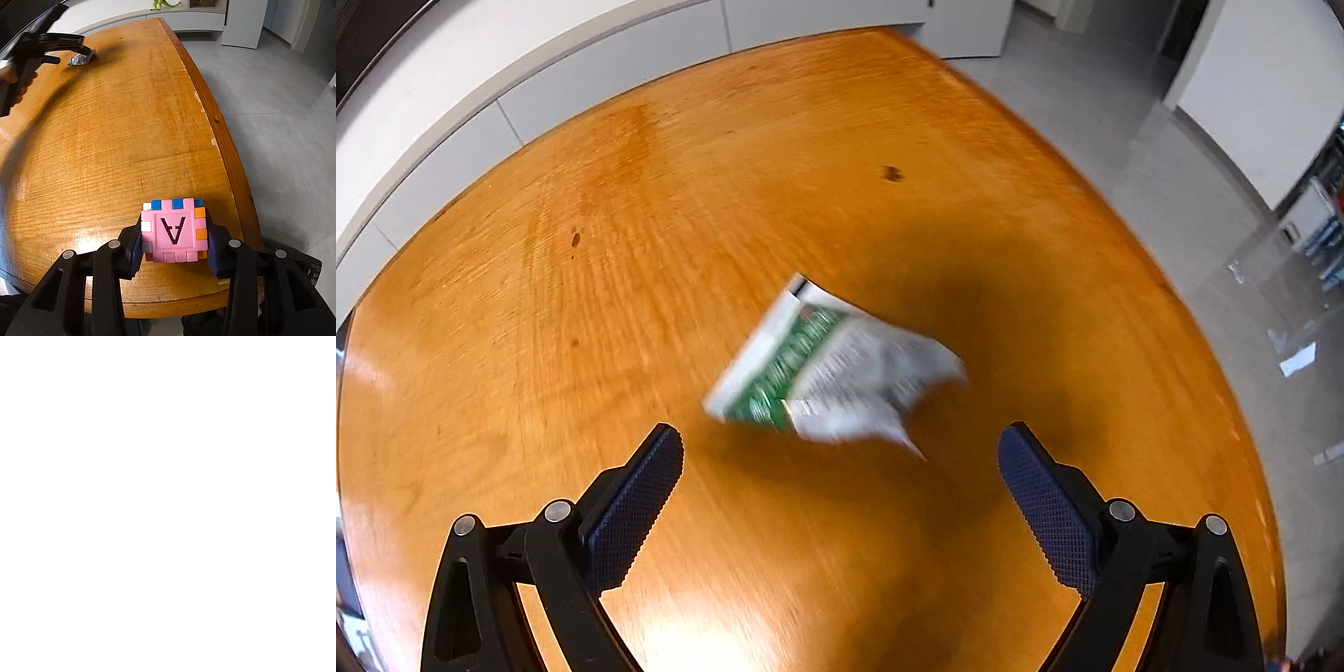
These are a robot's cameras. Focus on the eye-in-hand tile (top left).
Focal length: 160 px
the pink foam cube at column 174, row 231 to point column 251, row 141 dist (meters): 0.685
distance from the wrapper at column 79, row 59 to point column 155, row 303 (meters): 0.403
viewer distance to the pink foam cube at column 174, row 231 (meters): 0.086
nearer of the wrapper at column 79, row 59 and point column 155, row 303: point column 155, row 303
front-most of point column 149, row 216, point column 204, row 157: point column 149, row 216
